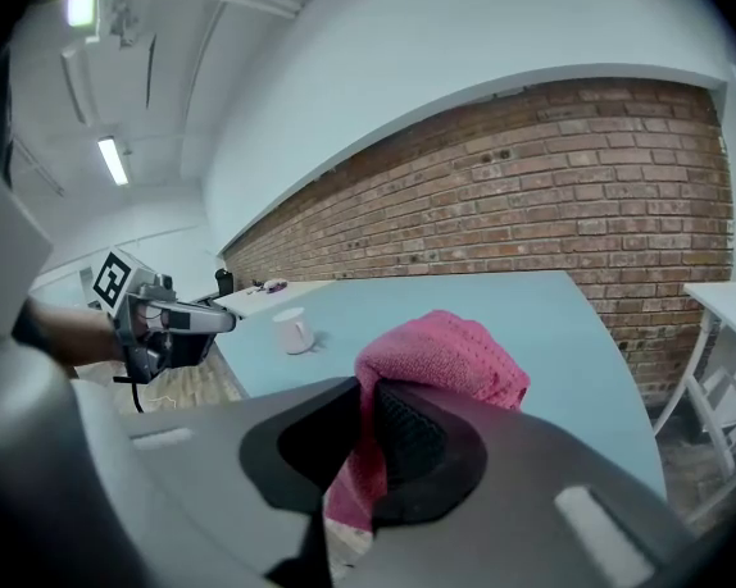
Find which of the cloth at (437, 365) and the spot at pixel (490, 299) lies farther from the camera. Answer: The spot at pixel (490, 299)
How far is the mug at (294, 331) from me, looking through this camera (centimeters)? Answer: 43.0 cm
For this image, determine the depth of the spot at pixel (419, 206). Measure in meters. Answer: 0.779 m
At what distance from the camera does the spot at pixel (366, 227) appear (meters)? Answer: 0.996 m
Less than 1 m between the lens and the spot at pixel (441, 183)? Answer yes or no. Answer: Yes
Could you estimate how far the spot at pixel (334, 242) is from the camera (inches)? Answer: 47.0 in
